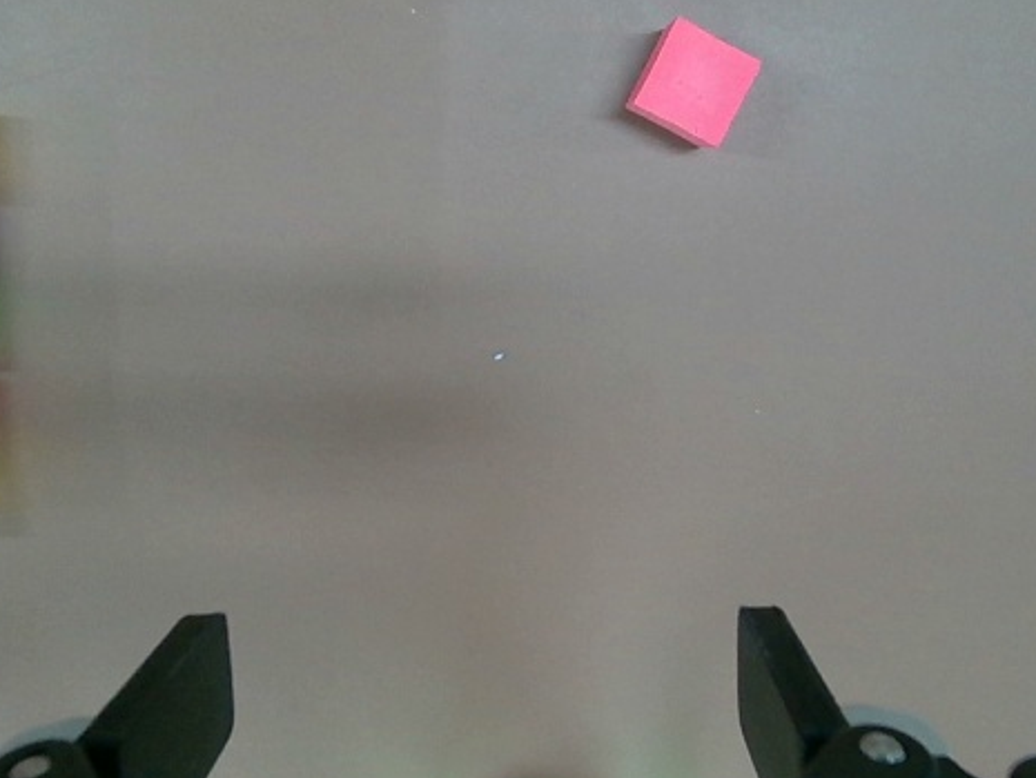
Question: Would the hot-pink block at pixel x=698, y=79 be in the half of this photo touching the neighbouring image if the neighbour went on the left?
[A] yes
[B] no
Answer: [B]

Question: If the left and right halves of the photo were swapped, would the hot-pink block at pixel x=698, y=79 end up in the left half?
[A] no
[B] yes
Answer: [B]

